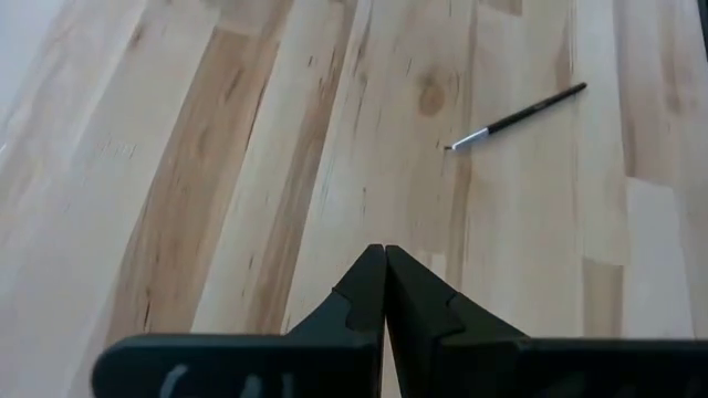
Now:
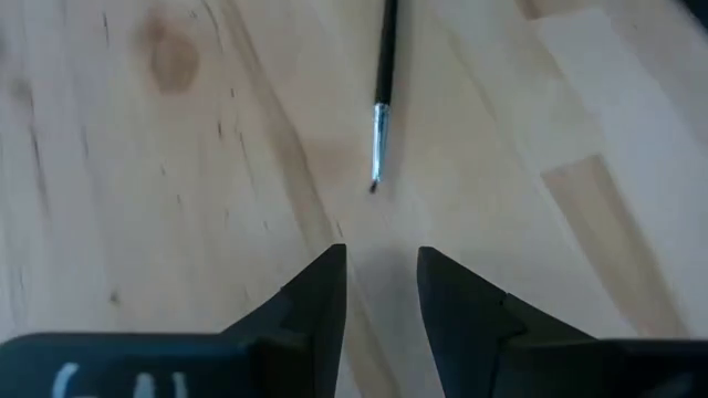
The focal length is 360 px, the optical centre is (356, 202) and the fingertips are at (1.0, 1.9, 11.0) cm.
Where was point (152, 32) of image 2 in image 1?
[426, 80]
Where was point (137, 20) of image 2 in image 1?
[422, 72]
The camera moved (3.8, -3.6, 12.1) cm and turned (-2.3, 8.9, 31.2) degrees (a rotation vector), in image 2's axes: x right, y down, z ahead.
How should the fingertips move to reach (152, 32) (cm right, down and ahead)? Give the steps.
Same point in image 1: (426, 80)
Lens distortion: small
With the camera's turn undone = (426, 80) rotated by (2.3, -8.9, -31.2) degrees = (295, 61)
Disparity in x = 295 - 152 = 143 px
Pixels from centre = 295 - 356 = -61 px
Depth = (focal length * move right - pixels from centre * move ahead) / disparity = (360 * 3.8 - (-61) * 12.1) / 143 = (1368 - (-738.1)) / 143 = 2106.1 / 143 = 14.7 cm
Right of the camera: about -8.4 cm
Down from the camera: about -7.1 cm
Offset = (right, down, depth) - fingertips = (-8.4, -7.1, 14.7) - (1.0, 1.9, 11.0) = (-9.4, -9.0, 3.7) cm
Between the fingers? no
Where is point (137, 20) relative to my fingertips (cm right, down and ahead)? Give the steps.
Same point in image 1: (422, 72)
Lens distortion: small
With the camera's turn undone = (422, 72) rotated by (2.3, -8.9, -31.2) degrees = (287, 55)
Disparity in x = 287 - 137 = 150 px
Pixels from centre = 287 - 356 = -69 px
Depth = (focal length * move right - pixels from centre * move ahead) / disparity = (360 * 3.8 - (-69) * 12.1) / 150 = (1368 - (-834.9)) / 150 = 2202.9 / 150 = 14.7 cm
Right of the camera: about -9.1 cm
Down from the camera: about -7.6 cm
Offset = (right, down, depth) - fingertips = (-9.1, -7.6, 14.7) - (1.0, 1.9, 11.0) = (-10.1, -9.5, 3.7) cm
Between the fingers? no
